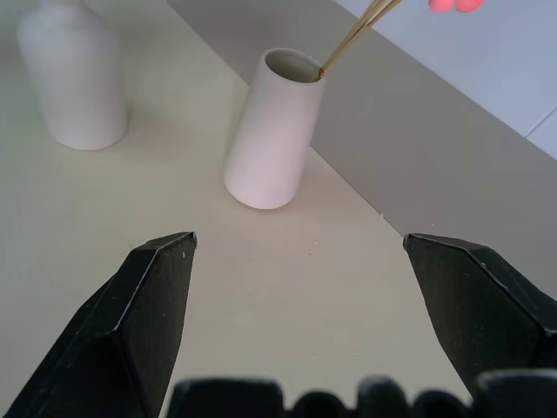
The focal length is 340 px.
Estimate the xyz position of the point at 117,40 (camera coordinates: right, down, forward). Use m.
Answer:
(-0.137, -0.147, 0.297)

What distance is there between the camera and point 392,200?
1.450 ft

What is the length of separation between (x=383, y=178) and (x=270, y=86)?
0.826 feet

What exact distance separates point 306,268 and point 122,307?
0.938ft

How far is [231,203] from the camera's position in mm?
363

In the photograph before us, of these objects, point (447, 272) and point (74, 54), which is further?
point (74, 54)

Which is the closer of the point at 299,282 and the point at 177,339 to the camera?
the point at 177,339

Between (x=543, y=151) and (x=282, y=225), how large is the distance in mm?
535

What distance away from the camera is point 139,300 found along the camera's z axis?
2.53 inches

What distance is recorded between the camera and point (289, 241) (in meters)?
0.353

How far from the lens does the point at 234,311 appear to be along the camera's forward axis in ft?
0.951

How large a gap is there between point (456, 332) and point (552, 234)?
56.1 centimetres

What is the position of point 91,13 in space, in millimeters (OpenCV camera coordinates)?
(-148, -158, 274)

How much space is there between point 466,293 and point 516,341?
1.4cm

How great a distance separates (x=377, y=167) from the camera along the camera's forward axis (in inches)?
18.76

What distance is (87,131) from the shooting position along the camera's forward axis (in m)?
0.330

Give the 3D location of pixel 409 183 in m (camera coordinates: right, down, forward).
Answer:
(0.188, -0.035, 0.475)

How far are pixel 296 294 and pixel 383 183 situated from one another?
221 millimetres

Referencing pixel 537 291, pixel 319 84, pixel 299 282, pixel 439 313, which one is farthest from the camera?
pixel 299 282

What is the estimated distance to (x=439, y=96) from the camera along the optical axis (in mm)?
683

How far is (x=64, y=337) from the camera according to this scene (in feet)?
0.188

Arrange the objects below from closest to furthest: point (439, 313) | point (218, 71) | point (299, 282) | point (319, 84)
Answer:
1. point (439, 313)
2. point (319, 84)
3. point (299, 282)
4. point (218, 71)

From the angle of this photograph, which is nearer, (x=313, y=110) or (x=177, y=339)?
(x=177, y=339)
